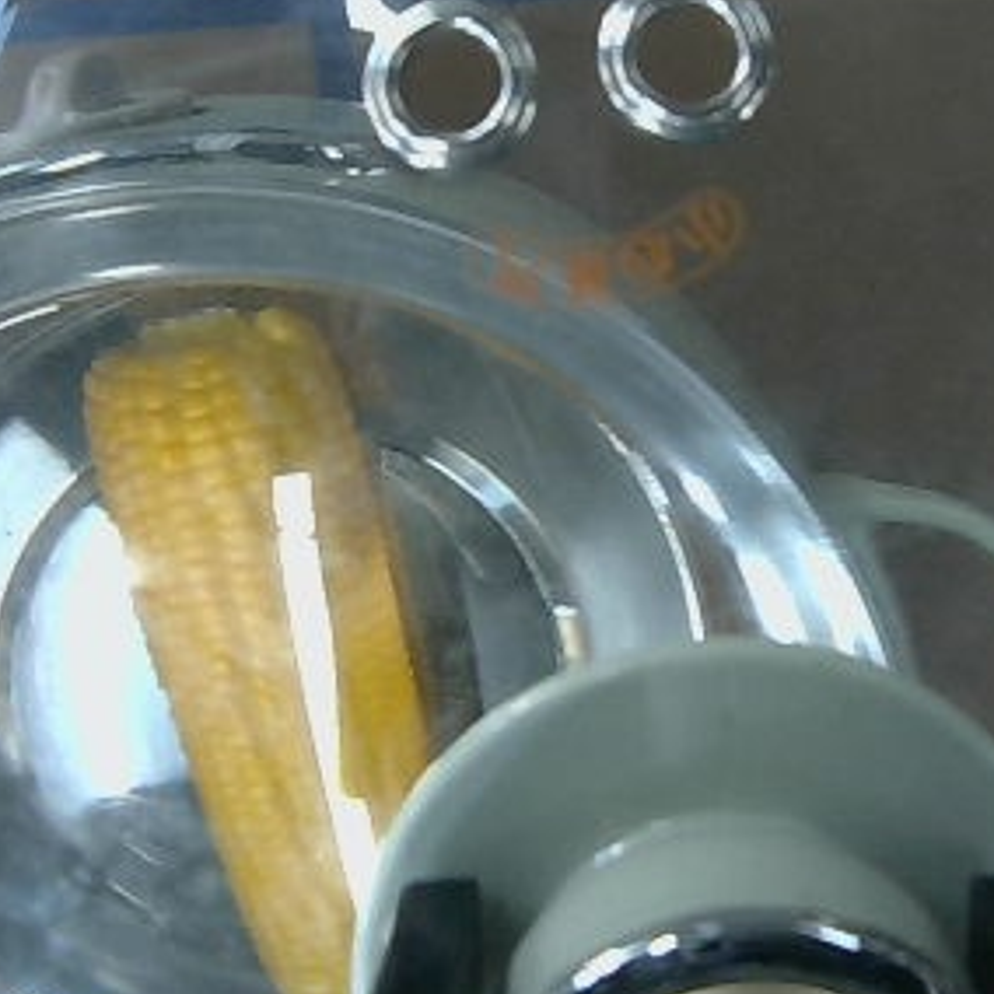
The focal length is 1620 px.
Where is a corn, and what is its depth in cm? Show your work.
Location: (225, 446)
Edge pixels: (174, 711), (407, 636)
Size in the image = √((407 - 174)² + (711 - 636)²) = 245 px
Real size ≈ 4.0 cm
Distance from the camera = focal length × real size / size in the image = 1620 × 4.0 / 245 = 26.4 cm
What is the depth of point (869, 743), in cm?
14.9
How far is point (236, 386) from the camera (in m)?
0.24
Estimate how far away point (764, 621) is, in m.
0.28
